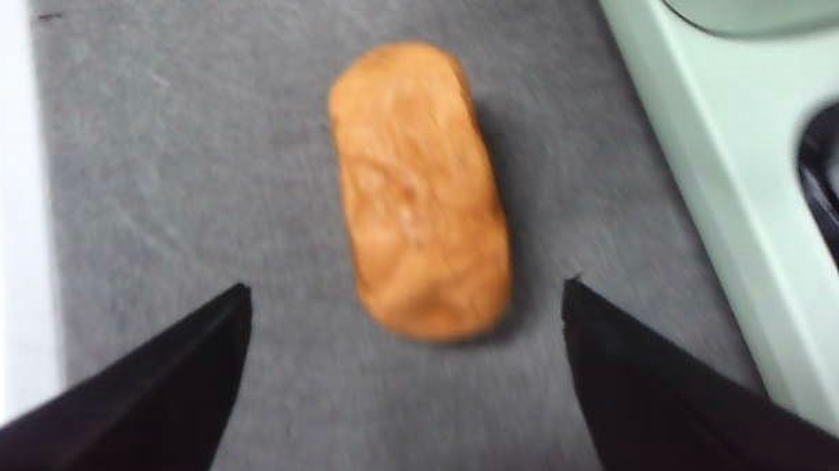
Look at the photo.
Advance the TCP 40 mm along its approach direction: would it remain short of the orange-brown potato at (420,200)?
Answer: Yep
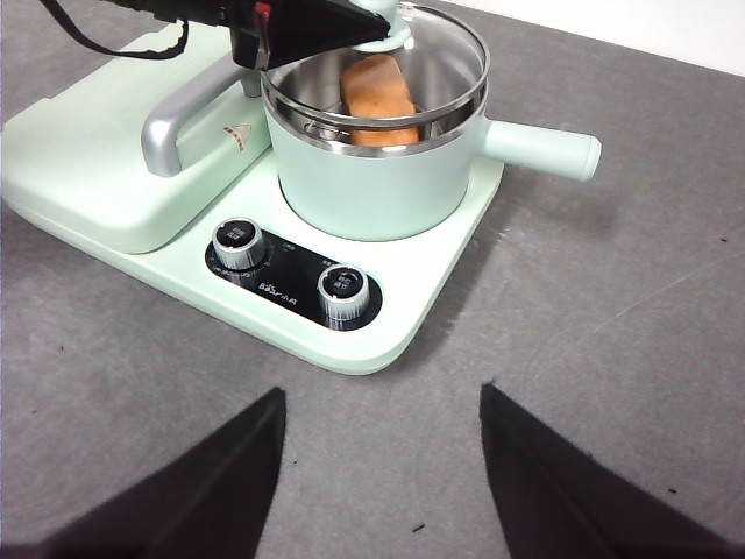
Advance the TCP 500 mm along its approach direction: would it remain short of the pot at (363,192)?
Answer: Nope
